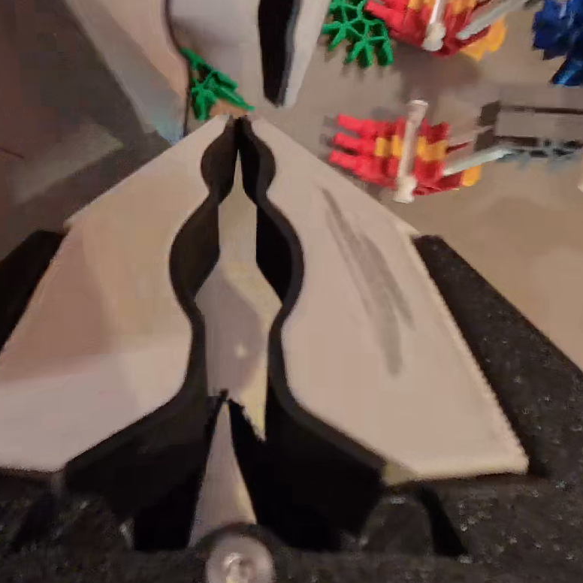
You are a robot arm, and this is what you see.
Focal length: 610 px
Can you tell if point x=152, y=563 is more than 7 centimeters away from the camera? nope
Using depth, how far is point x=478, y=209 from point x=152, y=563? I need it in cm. approx. 18.7 centimeters
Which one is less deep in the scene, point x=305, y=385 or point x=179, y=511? point x=305, y=385
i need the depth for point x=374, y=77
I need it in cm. approx. 20.6 centimeters
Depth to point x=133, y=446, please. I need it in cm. approx. 6.9 centimeters
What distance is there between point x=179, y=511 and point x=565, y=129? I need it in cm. approx. 14.5 centimeters
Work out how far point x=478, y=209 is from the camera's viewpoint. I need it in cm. approx. 21.7 centimeters
